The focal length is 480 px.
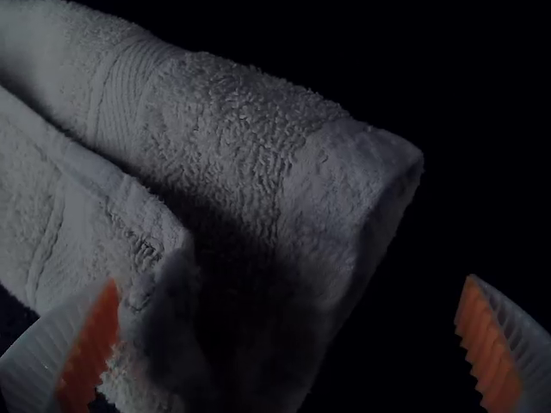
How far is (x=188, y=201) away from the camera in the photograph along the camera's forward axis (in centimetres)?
11.7

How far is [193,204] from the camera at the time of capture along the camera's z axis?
11.6 cm

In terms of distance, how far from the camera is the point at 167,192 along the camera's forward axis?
4.71 inches
